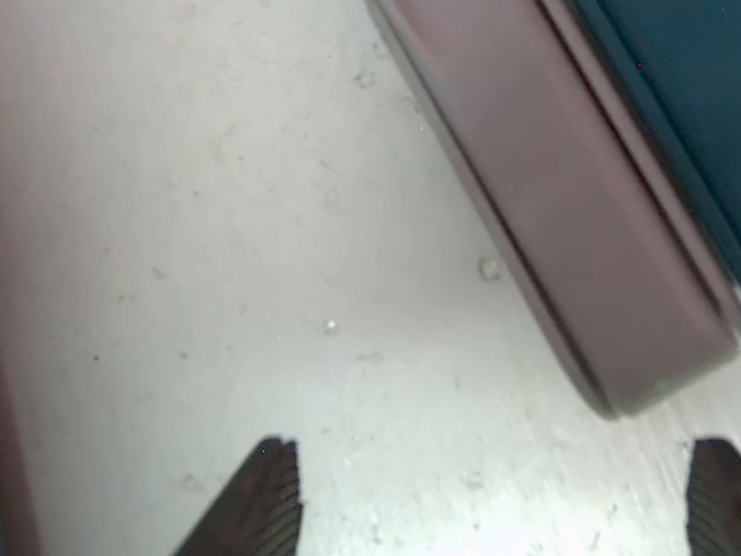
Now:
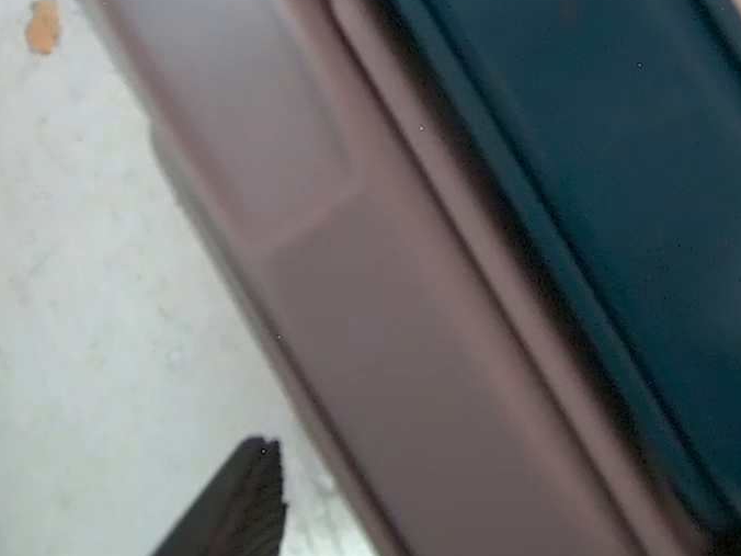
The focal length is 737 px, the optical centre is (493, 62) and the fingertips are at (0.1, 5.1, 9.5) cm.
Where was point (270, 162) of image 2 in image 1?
[449, 4]
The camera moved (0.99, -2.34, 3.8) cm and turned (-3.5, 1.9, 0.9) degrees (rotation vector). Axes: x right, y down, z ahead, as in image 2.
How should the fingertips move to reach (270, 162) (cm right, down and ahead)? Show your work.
In image 1: (449, 4)
Lens distortion: small
With the camera's turn undone = (449, 4) rotated by (3.5, -1.9, -0.9) degrees = (423, -41)
Parallax in y = -41 - 162 = -203 px
Pixels from centre = -41 - 62 = -103 px
Depth = (focal length · move down - pixels from centre · move ahead) / parallax = (737 · (-2.34) - (-103) · 3.8) / (-203) = (-1724.58 - (-391.4)) / (-203) = -1333.18 / (-203) = 6.6 cm
Right of the camera = (x - centre x) · depth / focal length = (270 - 493) · 6.6 / 737 = -2.0 cm
Down from the camera = (y - centre y) · depth / focal length = (162 - 62) · 6.6 / 737 = 0.9 cm
From the fingertips = (right, down, depth) - fingertips = (-2.0, 0.9, 6.6) - (0.1, 5.1, 9.5) = (-2.1, -4.2, -2.9) cm
Is that point where the fingertips would close? no
